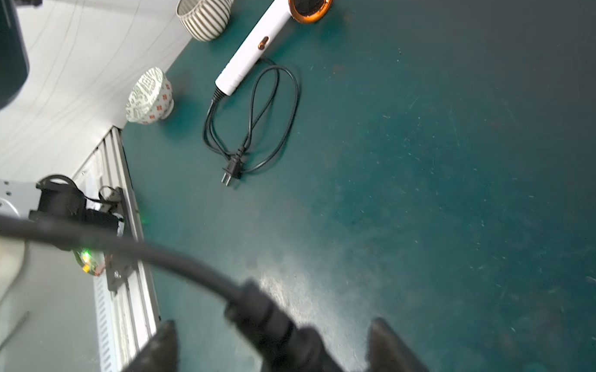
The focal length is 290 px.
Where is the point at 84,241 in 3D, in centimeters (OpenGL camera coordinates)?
(-5.6, -1.4, -7.2)

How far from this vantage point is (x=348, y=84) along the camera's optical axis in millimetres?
397

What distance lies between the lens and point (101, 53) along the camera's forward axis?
1.986 ft

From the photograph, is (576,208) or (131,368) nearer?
(131,368)

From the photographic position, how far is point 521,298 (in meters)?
0.250

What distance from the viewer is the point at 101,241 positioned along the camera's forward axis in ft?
0.239

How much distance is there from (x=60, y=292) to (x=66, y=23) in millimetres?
527

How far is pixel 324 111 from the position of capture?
0.401m

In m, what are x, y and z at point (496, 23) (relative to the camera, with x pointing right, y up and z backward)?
(0.210, 0.164, -0.331)

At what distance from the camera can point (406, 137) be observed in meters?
0.335

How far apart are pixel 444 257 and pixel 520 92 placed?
163mm

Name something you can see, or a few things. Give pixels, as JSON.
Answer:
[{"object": "cord", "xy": [94, 240]}]

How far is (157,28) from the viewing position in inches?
25.11

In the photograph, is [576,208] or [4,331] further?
[4,331]

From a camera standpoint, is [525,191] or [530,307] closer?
[530,307]

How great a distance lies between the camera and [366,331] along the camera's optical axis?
29.1cm

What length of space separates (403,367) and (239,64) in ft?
1.613

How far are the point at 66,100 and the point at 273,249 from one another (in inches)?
24.81
